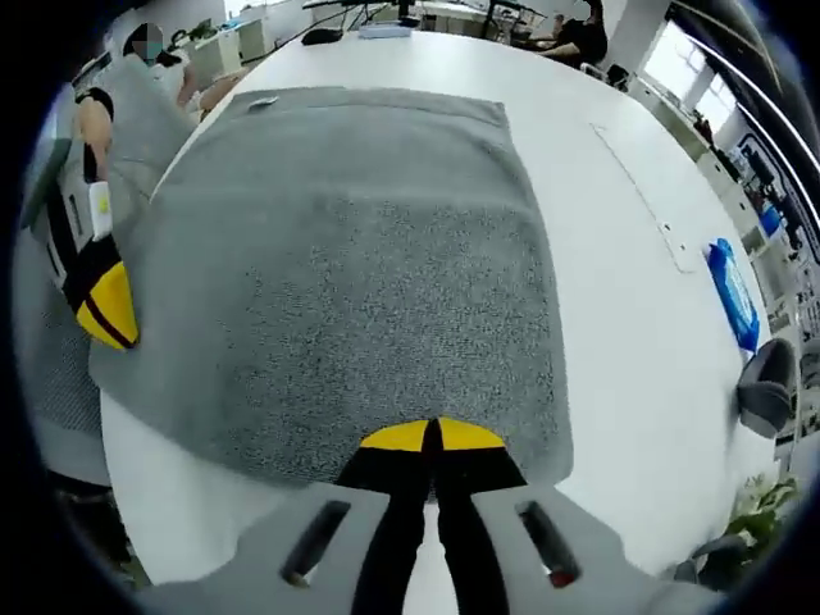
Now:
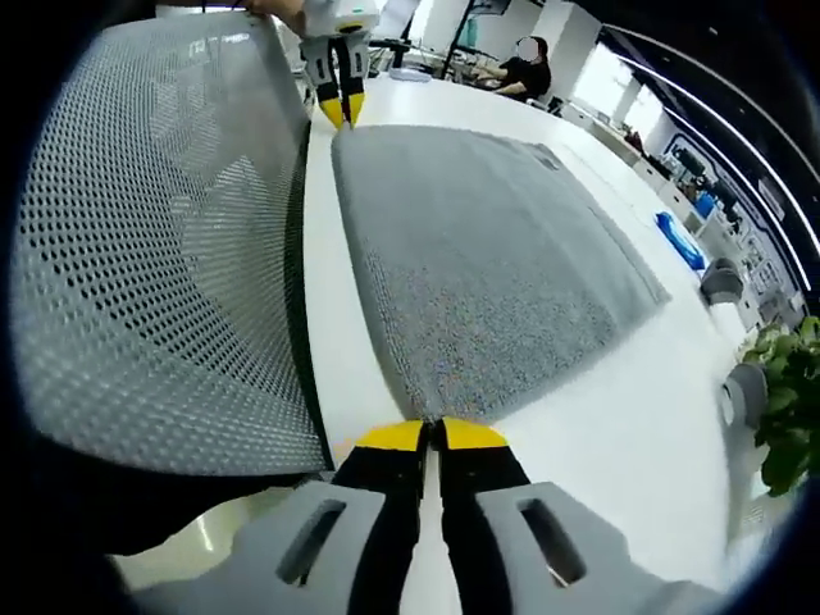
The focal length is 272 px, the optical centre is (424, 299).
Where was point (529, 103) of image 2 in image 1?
[583, 68]
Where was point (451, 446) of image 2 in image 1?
on the gripper
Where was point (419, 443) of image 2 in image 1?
on the gripper
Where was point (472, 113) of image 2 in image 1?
[418, 72]
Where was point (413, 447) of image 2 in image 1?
on the gripper
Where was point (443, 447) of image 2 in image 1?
on the gripper
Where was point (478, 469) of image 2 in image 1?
on the gripper
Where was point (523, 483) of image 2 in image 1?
on the gripper
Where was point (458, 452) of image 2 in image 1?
on the gripper
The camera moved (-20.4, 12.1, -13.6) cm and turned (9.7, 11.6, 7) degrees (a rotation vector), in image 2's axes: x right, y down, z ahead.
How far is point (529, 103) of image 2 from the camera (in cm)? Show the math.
Match in image 1: (583, 68)
Lens distortion: too large to triangulate
Estimated depth ≈ 159.8 cm
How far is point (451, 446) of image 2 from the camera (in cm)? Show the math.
Match in image 1: it moves with the camera, so can't triangulate
Estimated depth ≈ 8.3 cm
